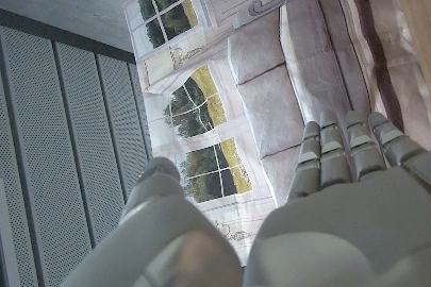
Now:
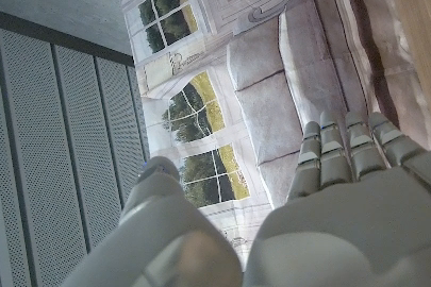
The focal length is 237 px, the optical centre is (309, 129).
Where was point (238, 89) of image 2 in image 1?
[240, 83]
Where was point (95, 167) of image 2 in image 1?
[98, 164]
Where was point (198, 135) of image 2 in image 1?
[200, 130]
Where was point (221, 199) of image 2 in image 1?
[224, 193]
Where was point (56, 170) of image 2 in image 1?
[60, 167]
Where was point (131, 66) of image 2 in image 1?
[132, 63]
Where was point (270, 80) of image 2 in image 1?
[271, 73]
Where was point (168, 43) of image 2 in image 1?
[169, 37]
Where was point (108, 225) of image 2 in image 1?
[111, 222]
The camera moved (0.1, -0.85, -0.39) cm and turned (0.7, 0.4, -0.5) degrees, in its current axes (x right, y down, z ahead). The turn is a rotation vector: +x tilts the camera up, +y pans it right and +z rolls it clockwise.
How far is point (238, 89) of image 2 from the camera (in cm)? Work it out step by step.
Match in image 1: (240, 83)
Lens distortion: small
Corrected for the turn = (240, 83) rotated by (-0.7, -0.4, 0.5) degrees = (239, 85)
Parallax in y = 85 - 89 = -4 px, too small to triangulate
Depth by eye ≈ 62.1 cm
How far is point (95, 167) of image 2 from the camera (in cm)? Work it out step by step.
Match in image 1: (98, 164)
Lens distortion: small
Corrected for the turn = (98, 164) rotated by (-0.7, -0.4, 0.5) degrees = (94, 165)
Parallax in y = 165 - 167 = -2 px, too small to triangulate
Depth by eye ≈ 119.7 cm
